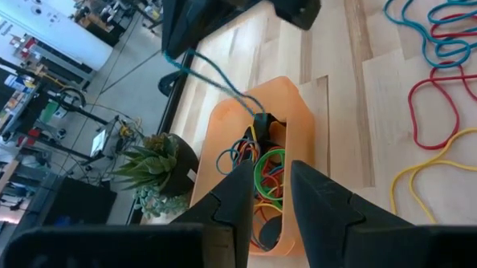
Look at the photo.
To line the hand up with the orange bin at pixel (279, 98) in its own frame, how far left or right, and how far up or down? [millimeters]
Shift 26 millimeters right and 20 millimeters down.
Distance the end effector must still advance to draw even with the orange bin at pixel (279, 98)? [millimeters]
209 millimeters forward.
